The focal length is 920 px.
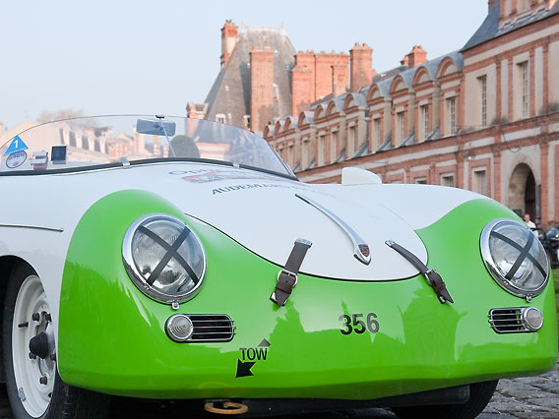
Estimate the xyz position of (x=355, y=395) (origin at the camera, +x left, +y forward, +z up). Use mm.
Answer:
(-270, 3288, -662)

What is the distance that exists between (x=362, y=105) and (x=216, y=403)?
49.7 m

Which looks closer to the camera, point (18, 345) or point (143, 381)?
point (143, 381)

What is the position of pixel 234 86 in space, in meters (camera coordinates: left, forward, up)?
(3.15, 64.87, 8.70)

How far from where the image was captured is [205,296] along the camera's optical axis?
124 inches

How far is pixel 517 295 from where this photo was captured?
368cm

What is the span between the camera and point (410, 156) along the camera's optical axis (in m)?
46.2

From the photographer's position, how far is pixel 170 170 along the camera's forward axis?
4.17 metres

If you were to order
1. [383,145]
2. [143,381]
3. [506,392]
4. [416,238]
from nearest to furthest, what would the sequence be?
1. [143,381]
2. [416,238]
3. [506,392]
4. [383,145]

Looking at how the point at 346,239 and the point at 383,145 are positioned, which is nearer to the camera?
the point at 346,239

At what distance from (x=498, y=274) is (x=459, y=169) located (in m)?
39.2

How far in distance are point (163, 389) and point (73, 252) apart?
62 centimetres

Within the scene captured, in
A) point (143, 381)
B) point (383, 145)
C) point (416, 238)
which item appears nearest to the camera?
point (143, 381)

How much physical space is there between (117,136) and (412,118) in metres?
43.0

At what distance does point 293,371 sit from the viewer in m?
3.14

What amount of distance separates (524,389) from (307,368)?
2.46 metres

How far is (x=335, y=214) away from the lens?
3.68 m

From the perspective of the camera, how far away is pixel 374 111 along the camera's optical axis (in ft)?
165

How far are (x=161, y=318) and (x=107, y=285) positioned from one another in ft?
0.75

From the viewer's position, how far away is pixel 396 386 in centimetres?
330

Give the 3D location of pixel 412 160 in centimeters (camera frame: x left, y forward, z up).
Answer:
(-658, 4594, 241)

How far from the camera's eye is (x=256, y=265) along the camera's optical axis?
327 cm

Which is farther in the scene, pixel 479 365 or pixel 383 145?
pixel 383 145
